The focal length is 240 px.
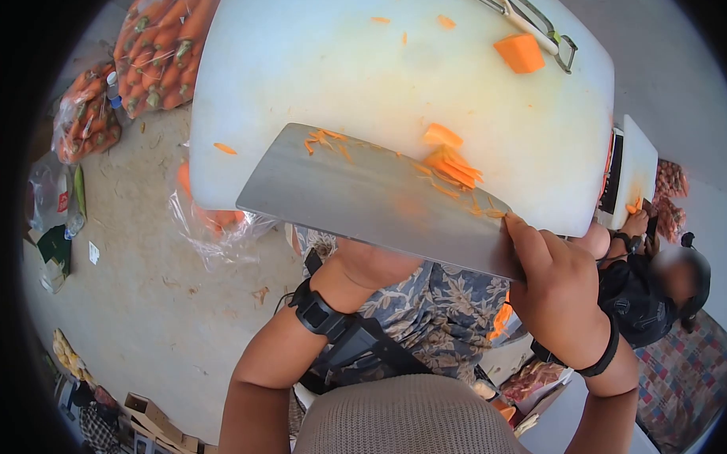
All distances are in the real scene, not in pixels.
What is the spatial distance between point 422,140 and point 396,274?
0.12 m

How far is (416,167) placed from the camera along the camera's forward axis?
173 millimetres

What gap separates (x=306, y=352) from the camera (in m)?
0.24

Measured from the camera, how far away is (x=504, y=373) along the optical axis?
1161mm

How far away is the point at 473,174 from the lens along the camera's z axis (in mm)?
187

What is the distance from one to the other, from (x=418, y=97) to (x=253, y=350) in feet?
1.02

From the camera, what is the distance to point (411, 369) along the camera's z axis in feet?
0.92

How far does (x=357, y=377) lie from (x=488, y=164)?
31.0 cm

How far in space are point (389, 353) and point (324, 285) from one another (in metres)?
0.14

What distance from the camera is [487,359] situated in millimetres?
1087

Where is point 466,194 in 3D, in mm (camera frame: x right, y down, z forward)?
(79, -26, 177)

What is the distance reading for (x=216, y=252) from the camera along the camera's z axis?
15.99 inches

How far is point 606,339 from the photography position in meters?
0.12

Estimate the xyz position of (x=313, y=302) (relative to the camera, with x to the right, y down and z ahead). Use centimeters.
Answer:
(-5.1, 7.4, 23.0)

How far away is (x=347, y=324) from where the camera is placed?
0.24 metres

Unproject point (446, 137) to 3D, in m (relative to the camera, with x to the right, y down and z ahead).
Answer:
(0.072, -0.082, 0.201)

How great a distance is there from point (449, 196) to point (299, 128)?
0.12 metres

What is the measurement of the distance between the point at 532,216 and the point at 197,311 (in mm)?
939
